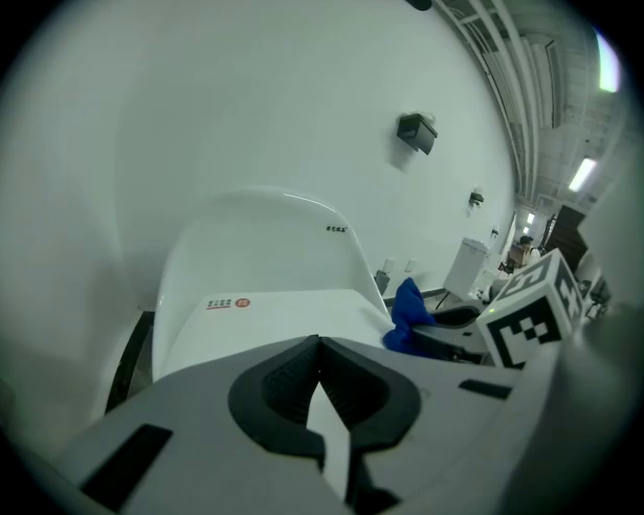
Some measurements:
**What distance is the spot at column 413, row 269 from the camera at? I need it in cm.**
106

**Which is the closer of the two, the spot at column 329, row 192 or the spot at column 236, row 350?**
spot at column 236, row 350

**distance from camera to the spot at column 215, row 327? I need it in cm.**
17

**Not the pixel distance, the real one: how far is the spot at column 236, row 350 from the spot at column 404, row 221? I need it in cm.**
92

